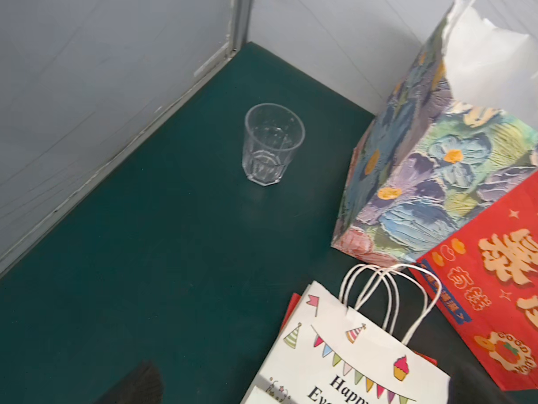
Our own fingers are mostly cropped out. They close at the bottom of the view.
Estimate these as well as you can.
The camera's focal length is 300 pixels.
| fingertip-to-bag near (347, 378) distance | 28 cm |
